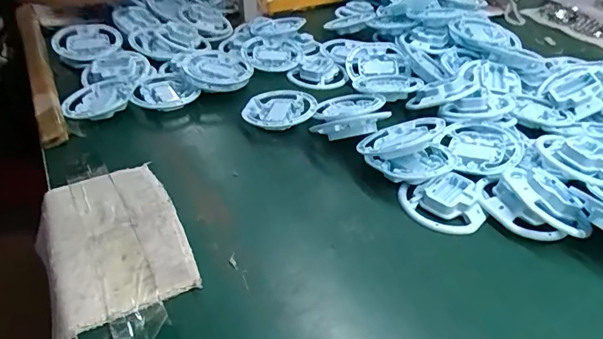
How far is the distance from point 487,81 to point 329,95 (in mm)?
255

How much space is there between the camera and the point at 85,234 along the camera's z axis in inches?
17.91

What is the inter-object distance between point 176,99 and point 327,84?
0.251 meters

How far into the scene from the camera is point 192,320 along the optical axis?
0.392 meters

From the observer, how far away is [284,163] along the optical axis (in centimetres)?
58.8

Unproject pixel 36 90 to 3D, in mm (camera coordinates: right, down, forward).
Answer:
(-402, -120, 696)

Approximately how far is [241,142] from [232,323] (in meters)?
0.285

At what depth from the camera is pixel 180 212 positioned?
0.495 m

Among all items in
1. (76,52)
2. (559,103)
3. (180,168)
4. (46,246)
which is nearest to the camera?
(46,246)

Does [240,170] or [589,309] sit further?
[240,170]

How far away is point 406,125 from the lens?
0.600 m

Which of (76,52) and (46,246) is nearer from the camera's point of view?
(46,246)

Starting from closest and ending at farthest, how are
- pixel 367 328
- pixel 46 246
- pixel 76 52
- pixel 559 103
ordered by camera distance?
1. pixel 367 328
2. pixel 46 246
3. pixel 559 103
4. pixel 76 52

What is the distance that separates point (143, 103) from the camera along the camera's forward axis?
0.687 meters

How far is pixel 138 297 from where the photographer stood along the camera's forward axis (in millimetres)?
402

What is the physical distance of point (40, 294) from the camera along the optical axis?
2.453 feet

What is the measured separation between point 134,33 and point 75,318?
27.51 inches

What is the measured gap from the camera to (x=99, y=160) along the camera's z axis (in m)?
0.588

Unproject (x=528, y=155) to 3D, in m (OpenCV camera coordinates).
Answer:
(0.294, -0.018, 0.593)

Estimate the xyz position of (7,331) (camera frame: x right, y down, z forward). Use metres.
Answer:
(-0.482, 0.266, 0.750)

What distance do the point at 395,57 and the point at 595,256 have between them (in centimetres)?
47.0

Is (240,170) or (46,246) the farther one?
(240,170)

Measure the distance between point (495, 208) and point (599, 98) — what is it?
12.61 inches
